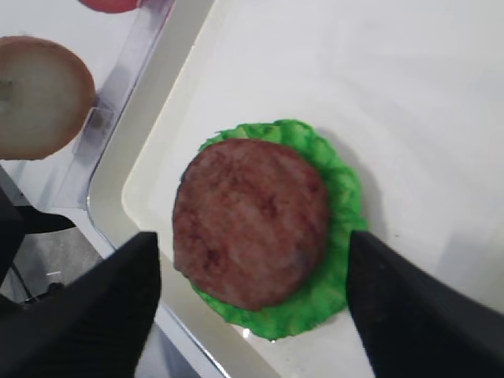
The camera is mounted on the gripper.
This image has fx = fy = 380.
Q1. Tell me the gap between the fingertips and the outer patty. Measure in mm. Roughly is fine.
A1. About 70 mm

